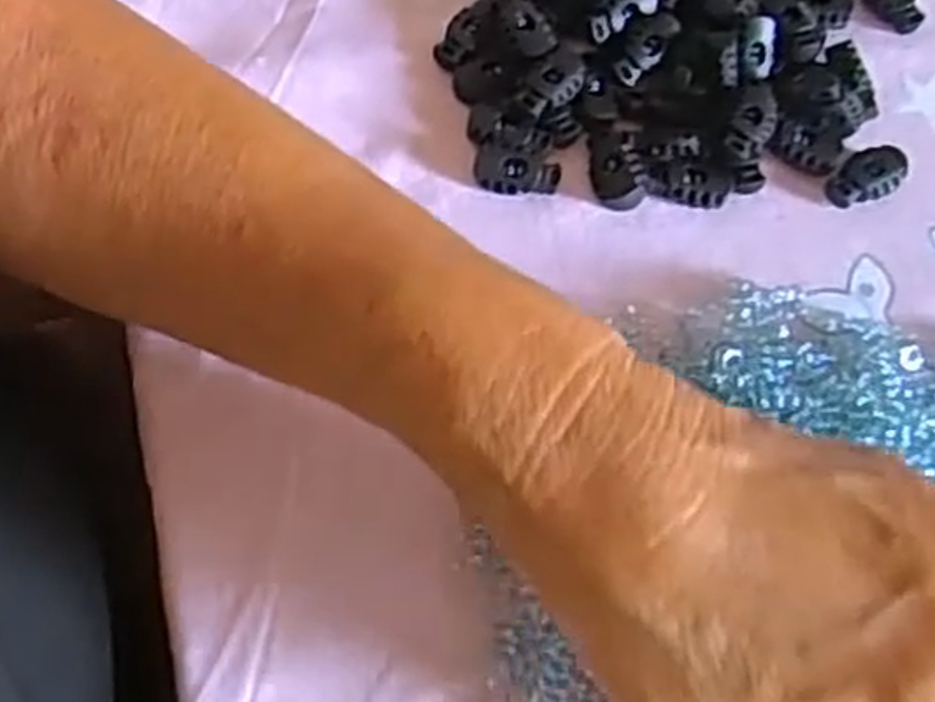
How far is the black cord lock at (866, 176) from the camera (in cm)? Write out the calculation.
Opposite edges: (823, 188), (908, 161)
Actual size ≈ 3.0 cm
Size in the image = √((908 − 823)² + (188 − 161)²) = 89 px
Focal length ≈ 1180 px
Depth = focal length × actual size / size in the image = 1180 × 3.0 / 89 = 39.8 cm
